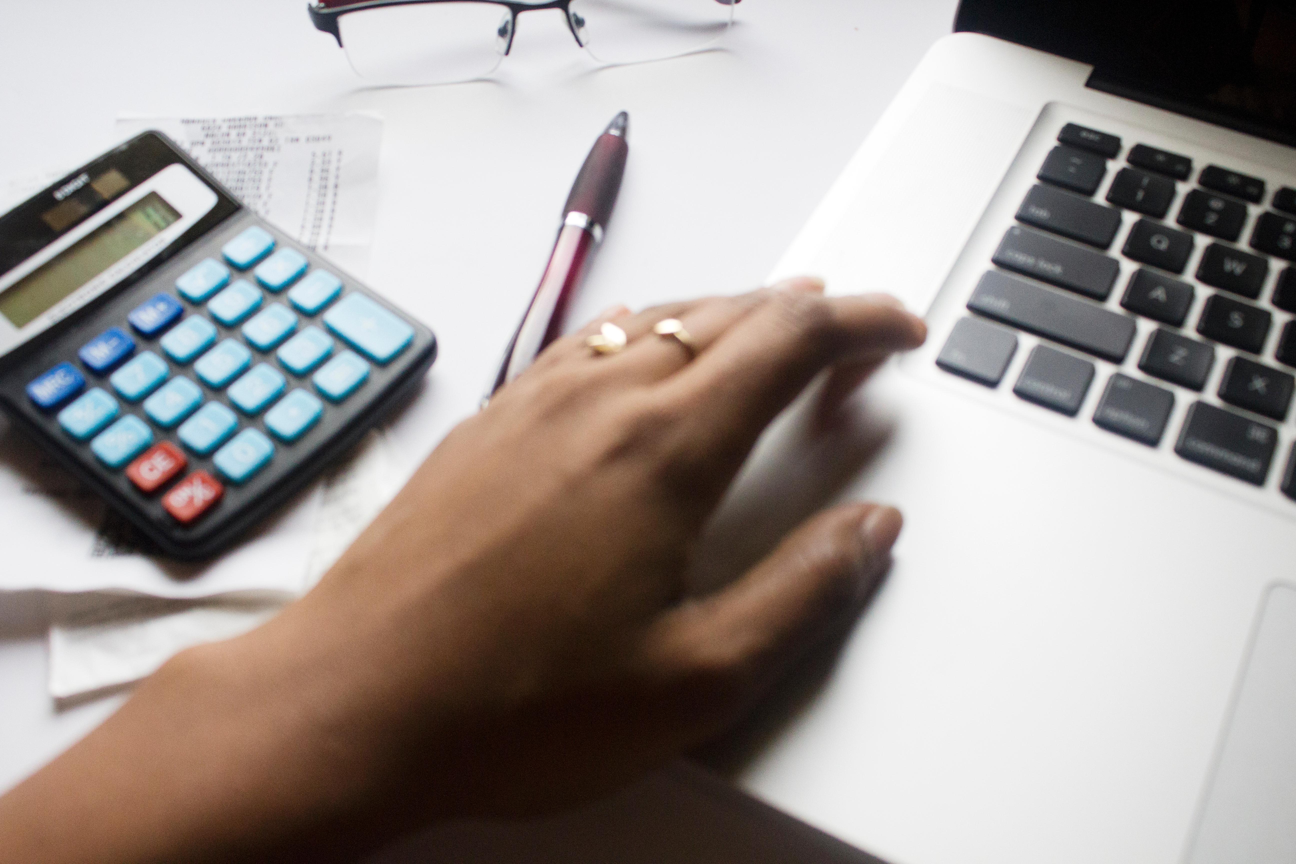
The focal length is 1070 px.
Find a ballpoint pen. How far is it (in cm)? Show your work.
Position in the image: (570, 249)
Edge pixels: (482, 404), (627, 114)
Span in pixels = √((627 − 482)² + (404 − 114)²) = 324 px
True span ≈ 9.4 cm
Depth = focal length × true span ÷ span in pixels = 1070 × 9.4 ÷ 324 = 31.0 cm
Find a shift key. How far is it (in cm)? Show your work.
Position in the image: (1054, 315)
Edge pixels: (976, 288), (1132, 341)
Span in pixels = √((1132 − 976)² + (341 − 288)²) = 165 px
True span ≈ 4.1 cm
Depth = focal length × true span ÷ span in pixels = 1070 × 4.1 ÷ 165 = 26.6 cm
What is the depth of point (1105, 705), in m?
0.220
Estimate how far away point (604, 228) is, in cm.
32.4
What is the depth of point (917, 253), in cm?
28.4
